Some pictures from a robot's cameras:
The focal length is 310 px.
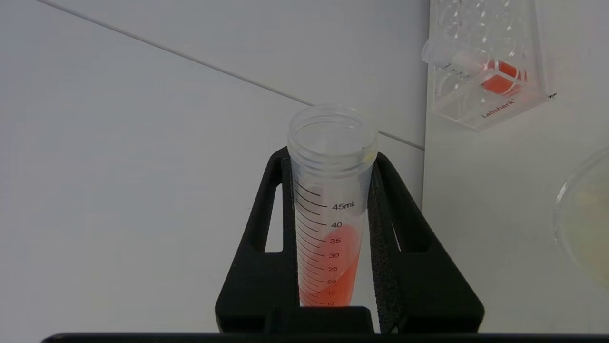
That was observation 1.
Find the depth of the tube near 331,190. I'd estimate 11.3cm.
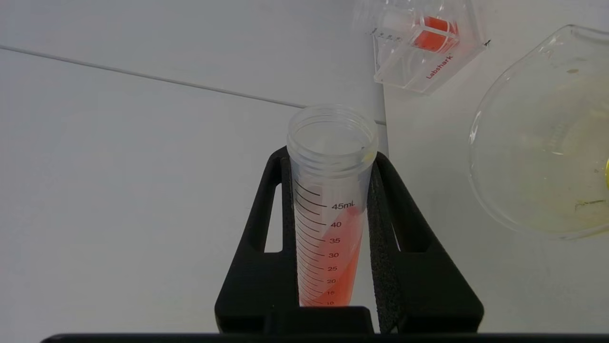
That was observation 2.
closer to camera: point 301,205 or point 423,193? The closer one is point 301,205.
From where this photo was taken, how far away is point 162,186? Point 162,186 sits about 35.8cm away.
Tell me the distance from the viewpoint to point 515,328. I'd say 24.3cm.
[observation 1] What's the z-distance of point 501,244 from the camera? 32.0cm or so.
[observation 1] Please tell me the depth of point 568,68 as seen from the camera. It's 30.0cm away.
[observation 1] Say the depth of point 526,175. 30.9cm.
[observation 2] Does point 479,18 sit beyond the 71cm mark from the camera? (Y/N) N.
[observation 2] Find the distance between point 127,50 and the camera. I'd estimate 40.3cm.
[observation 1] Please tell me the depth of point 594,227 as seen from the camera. I'd say 21.3cm.
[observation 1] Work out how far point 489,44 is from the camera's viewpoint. 36.2cm or so.
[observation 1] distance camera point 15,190 That's 31.2cm.
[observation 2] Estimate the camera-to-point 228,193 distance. It's roughly 37.4cm from the lens.
